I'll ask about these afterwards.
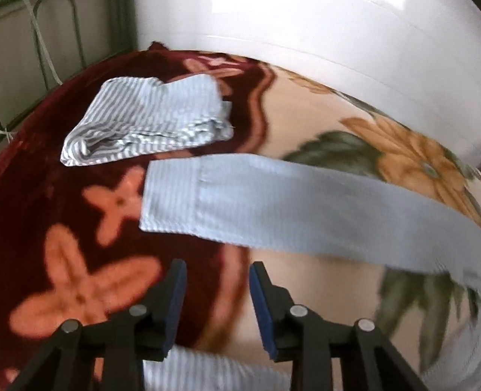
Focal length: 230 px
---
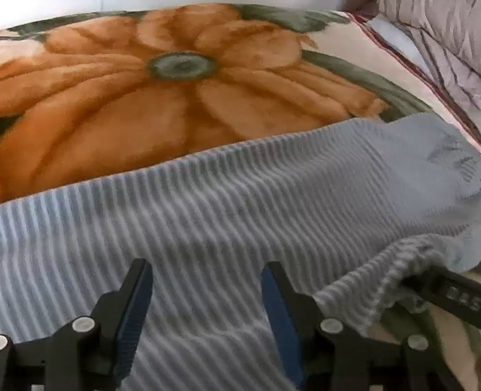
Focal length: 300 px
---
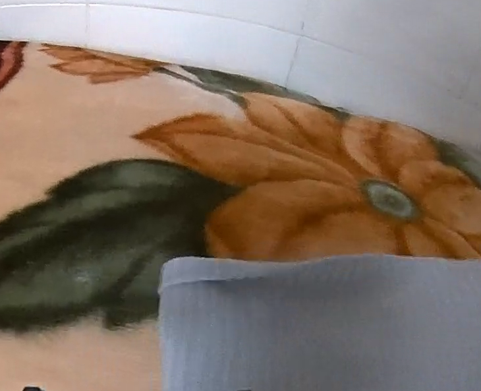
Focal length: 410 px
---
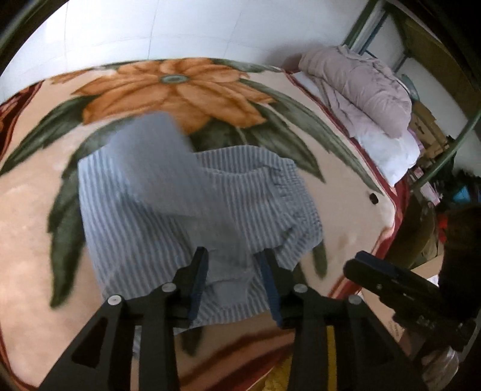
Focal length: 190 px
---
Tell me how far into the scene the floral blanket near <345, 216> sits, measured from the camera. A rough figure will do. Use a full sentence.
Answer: Seen from the camera, the floral blanket near <345, 216> lies at a depth of 0.29 m.
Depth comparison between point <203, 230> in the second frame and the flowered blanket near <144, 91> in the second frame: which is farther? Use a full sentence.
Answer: Looking at point <203, 230> in the second frame and the flowered blanket near <144, 91> in the second frame, the one further back is the flowered blanket near <144, 91> in the second frame.
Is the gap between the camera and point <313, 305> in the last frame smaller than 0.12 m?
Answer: Yes.
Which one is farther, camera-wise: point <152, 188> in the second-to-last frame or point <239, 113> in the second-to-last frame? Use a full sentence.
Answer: When point <152, 188> in the second-to-last frame and point <239, 113> in the second-to-last frame are compared by camera distance, the farther is point <239, 113> in the second-to-last frame.
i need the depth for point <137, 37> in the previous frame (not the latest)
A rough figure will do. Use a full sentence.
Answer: The image puts point <137, 37> in the previous frame (not the latest) at a depth of 0.58 m.
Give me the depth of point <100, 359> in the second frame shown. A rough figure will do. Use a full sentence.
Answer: Seen from the camera, point <100, 359> in the second frame shown lies at a depth of 0.06 m.
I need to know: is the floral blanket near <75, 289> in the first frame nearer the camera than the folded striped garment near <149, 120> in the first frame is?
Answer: Yes.
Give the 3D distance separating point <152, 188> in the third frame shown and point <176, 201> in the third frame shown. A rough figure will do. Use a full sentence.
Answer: Point <176, 201> in the third frame shown lies at a distance from point <152, 188> in the third frame shown of about 0.02 m.
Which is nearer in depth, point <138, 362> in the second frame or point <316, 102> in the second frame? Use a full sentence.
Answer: Of point <138, 362> in the second frame and point <316, 102> in the second frame, the one in front from the camera's view is point <138, 362> in the second frame.
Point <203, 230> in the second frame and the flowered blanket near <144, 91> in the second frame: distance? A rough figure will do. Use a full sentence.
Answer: The direct distance between point <203, 230> in the second frame and the flowered blanket near <144, 91> in the second frame works out to 0.16 m.
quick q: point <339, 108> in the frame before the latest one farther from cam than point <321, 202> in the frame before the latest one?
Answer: Yes.
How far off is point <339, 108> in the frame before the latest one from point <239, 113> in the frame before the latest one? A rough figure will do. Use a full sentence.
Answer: Measured in 3D, the distance from point <239, 113> in the frame before the latest one to point <339, 108> in the frame before the latest one is 0.31 m.
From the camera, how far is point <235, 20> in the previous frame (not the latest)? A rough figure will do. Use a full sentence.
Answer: The distance between the camera and point <235, 20> in the previous frame (not the latest) comes out to 0.59 m.
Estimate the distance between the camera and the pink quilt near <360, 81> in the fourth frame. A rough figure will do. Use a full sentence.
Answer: The image puts the pink quilt near <360, 81> in the fourth frame at a depth of 0.44 m.
